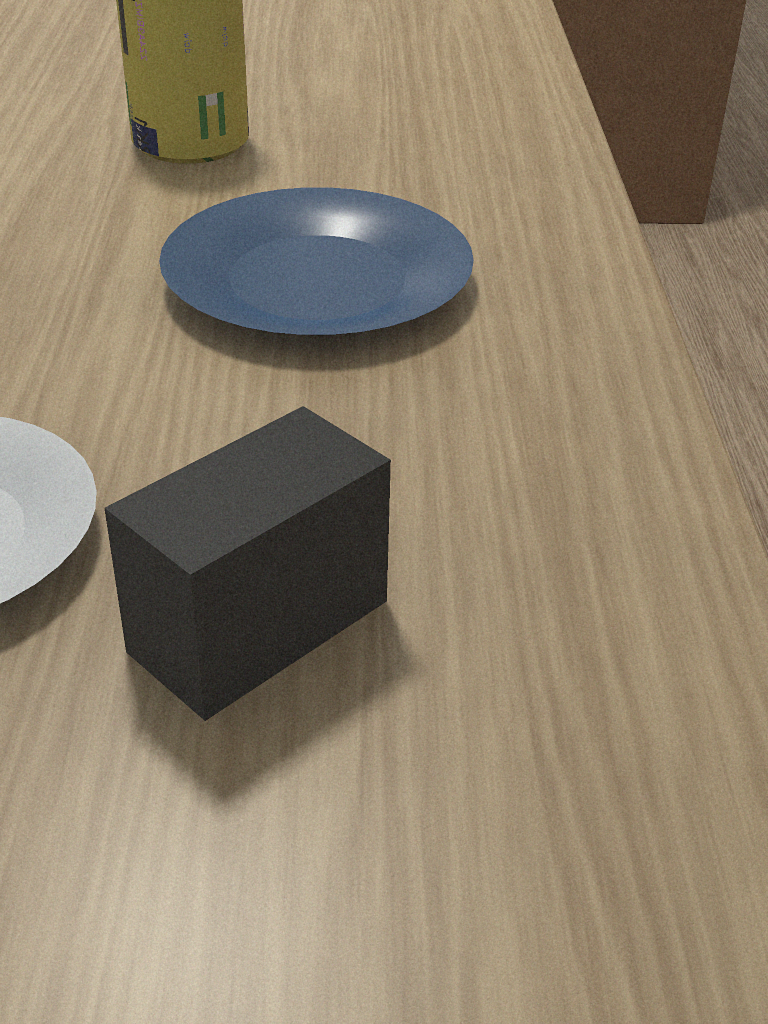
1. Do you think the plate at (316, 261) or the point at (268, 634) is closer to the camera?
That would be the point at (268, 634).
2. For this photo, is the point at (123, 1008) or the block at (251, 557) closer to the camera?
The point at (123, 1008) sits closer.
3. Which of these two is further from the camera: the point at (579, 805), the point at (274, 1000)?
The point at (579, 805), it's more distant.
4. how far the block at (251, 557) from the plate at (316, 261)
My estimate is 14.1 in.
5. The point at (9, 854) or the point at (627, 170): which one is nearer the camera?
That would be the point at (9, 854).
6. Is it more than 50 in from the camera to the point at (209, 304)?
No.
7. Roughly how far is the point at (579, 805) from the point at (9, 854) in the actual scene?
Roughly 8.0 in in a straight line.
